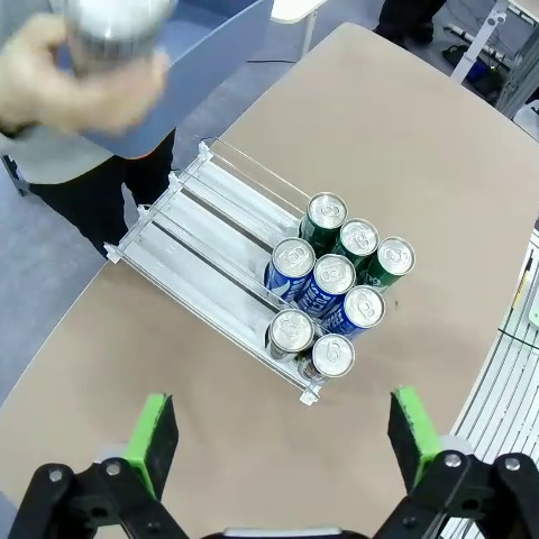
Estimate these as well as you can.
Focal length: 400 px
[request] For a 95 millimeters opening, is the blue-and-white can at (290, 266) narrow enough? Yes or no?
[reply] yes
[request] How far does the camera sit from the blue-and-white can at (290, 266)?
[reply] 47.8 centimeters
